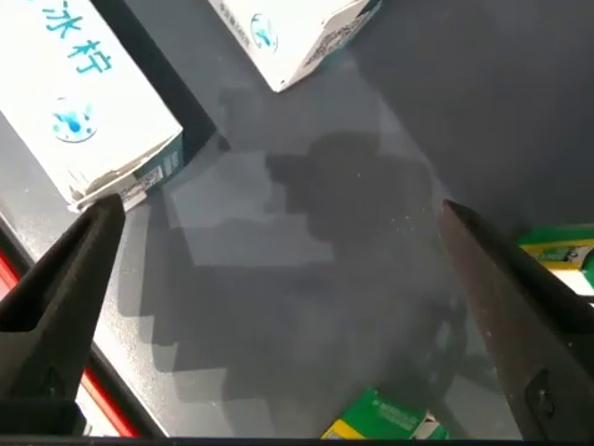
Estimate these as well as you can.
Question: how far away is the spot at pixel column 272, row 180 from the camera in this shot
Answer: 17.1 centimetres

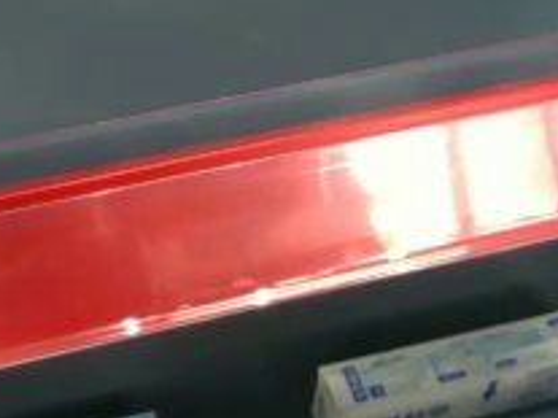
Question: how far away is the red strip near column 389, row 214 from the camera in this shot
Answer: 21.8 centimetres

